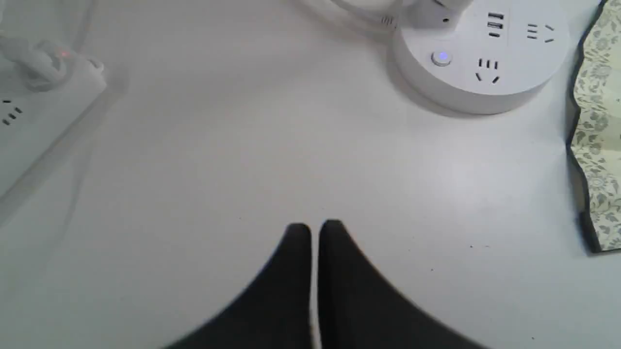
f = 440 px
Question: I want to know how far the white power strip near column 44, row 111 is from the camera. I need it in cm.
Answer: 35.6 cm.

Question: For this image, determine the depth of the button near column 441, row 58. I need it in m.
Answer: 0.363 m.

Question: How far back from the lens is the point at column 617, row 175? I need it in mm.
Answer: 349 mm.

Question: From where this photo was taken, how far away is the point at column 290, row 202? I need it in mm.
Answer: 352 mm.

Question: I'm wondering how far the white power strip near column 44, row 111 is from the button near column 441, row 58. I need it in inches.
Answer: 12.9 in.

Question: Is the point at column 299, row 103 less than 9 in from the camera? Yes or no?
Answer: No.

